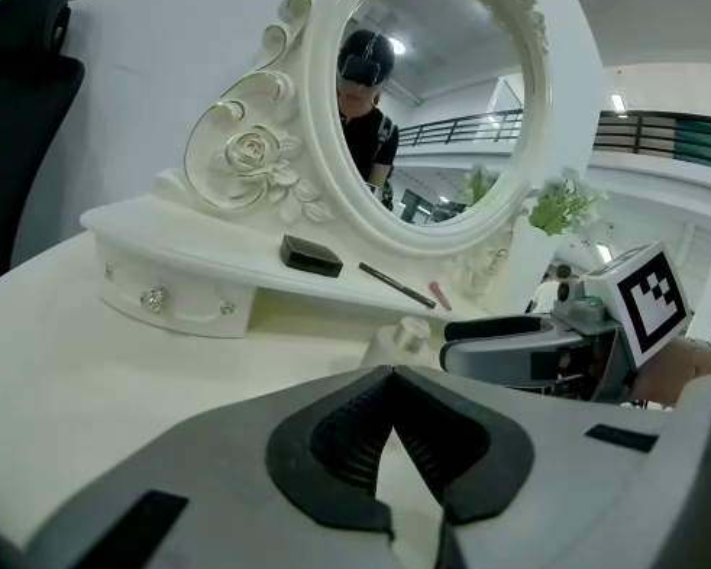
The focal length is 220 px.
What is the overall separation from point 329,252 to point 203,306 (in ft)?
0.495

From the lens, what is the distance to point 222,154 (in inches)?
8.68

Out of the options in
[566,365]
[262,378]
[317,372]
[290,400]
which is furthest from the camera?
[317,372]

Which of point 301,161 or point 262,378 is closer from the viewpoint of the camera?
point 262,378

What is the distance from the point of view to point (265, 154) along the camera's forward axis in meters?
0.232

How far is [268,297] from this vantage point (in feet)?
1.013

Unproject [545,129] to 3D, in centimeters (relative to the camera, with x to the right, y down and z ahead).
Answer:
(43.3, -35.6, 31.8)

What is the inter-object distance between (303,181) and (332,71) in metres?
0.153

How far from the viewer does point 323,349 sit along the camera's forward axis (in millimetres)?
276

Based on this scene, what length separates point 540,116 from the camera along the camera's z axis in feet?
1.017

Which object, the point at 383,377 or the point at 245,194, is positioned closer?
the point at 383,377

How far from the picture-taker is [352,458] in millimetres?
78

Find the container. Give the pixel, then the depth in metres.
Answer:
(397, 340), 0.201 metres

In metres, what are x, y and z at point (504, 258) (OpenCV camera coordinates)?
(0.325, -0.052, 0.411)

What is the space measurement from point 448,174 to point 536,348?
384.4cm

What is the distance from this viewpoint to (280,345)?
0.826 feet

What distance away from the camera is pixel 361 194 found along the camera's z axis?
0.290 m

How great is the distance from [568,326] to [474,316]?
10.02 inches
